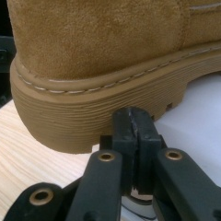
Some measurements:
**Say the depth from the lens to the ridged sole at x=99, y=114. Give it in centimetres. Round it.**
Approximately 10 centimetres.

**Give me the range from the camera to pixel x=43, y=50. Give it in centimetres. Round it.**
The depth is 9 centimetres.

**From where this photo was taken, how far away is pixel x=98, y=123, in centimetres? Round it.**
The depth is 10 centimetres.

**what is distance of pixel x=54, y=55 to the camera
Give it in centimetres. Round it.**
I'd say 10 centimetres.

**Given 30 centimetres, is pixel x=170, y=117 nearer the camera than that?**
yes

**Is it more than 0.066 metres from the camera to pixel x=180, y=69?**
yes

